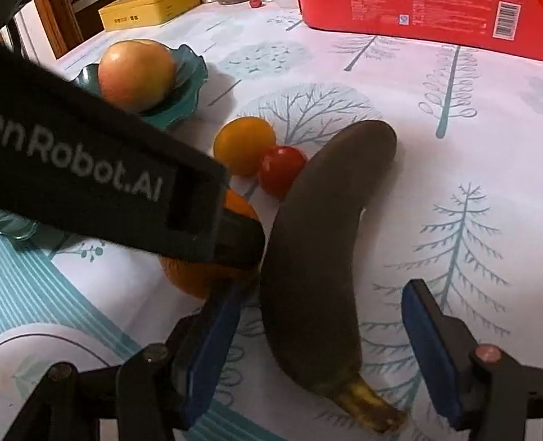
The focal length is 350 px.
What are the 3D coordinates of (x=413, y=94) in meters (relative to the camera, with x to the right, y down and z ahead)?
(0.102, -0.093, 0.224)

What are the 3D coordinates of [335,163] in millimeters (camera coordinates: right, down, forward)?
(28, -25, 149)

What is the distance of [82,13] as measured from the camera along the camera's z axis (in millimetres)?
1042

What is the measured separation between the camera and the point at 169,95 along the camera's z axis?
263 mm

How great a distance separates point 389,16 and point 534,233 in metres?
0.25

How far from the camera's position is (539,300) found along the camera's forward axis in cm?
11.5

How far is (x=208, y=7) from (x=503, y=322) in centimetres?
57.0

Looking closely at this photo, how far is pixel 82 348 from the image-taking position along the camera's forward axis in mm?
145

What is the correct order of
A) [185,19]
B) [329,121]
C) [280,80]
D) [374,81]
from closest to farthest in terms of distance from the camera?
[329,121]
[374,81]
[280,80]
[185,19]

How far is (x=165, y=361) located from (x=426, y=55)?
1.008ft

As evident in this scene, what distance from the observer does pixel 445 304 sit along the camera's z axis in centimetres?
12.8

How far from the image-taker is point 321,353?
10.6 centimetres

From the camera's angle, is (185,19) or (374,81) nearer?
(374,81)

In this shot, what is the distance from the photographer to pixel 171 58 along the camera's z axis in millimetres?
248

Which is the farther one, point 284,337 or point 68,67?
point 68,67

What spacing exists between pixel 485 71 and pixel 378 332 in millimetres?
247

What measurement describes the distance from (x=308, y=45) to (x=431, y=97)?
14.3 centimetres

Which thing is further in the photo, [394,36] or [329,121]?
[394,36]

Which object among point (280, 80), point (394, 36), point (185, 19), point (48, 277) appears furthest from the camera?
point (185, 19)

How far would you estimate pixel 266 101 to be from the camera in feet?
0.80

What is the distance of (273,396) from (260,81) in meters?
0.24

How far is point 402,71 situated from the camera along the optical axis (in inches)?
9.71

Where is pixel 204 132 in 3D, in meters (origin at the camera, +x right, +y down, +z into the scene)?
(-0.048, -0.061, 0.234)
